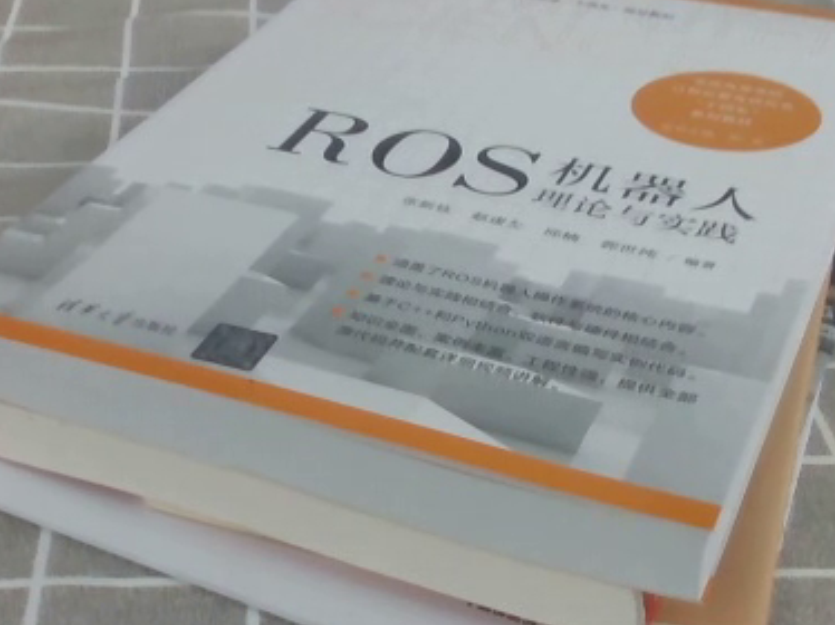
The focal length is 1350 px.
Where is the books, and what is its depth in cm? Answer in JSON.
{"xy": [434, 304], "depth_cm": 29.6}
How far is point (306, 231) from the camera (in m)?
0.324
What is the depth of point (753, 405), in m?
0.261
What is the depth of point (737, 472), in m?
0.247
